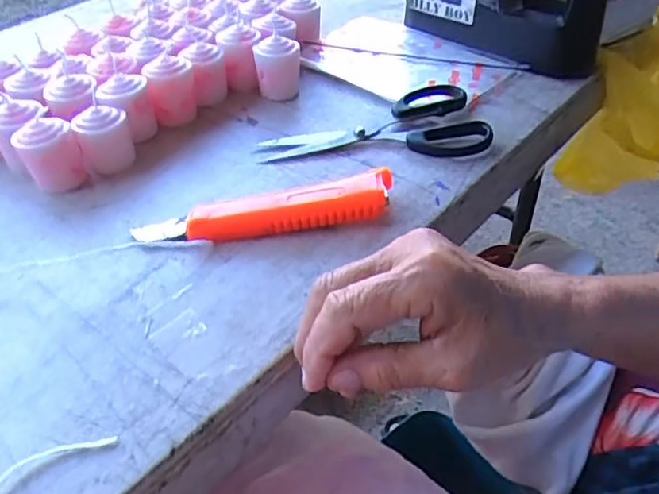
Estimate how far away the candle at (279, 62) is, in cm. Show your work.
Edge pixels: (275, 31), (275, 101)
True size across the view: about 5.9 cm
Size in the image = 101 - 31 = 70 px
Focal length: about 570 px
Distance from the camera = focal length * true size / size in the image = 570 * 5.9 / 70 = 48.0 cm
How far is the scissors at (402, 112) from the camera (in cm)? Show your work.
Edge pixels: (258, 144), (493, 137)
True size across the view: about 17.9 cm
Size in the image = sqrt((493 - 258)^2 + (144 - 137)^2) = 235 px
Distance from the camera = focal length * true size / size in the image = 570 * 17.9 / 235 = 43.4 cm
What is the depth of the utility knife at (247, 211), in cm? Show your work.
Edge pixels: (137, 241), (391, 188)
True size across the view: about 16.3 cm
Size in the image = sqrt((391 - 137)^2 + (241 - 188)^2) = 259 px
Distance from the camera = focal length * true size / size in the image = 570 * 16.3 / 259 = 35.9 cm
